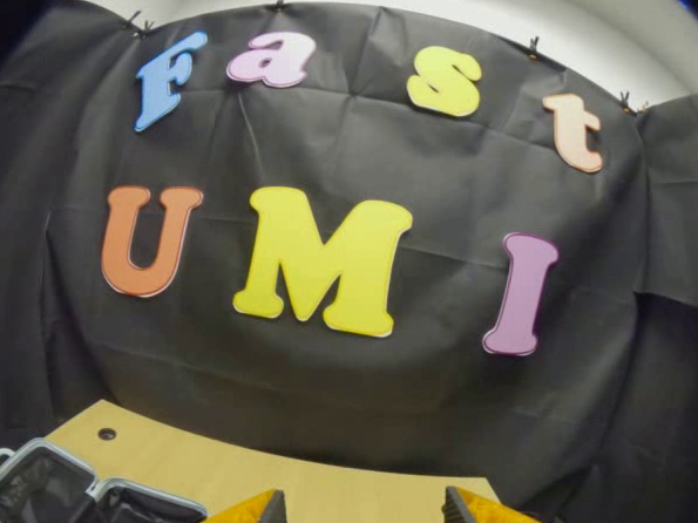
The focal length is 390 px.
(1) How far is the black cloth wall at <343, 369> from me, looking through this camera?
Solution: 0.759 m
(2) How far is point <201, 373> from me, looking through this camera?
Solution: 0.808 m
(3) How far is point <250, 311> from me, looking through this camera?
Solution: 0.790 m
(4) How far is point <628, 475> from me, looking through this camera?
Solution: 0.638 m
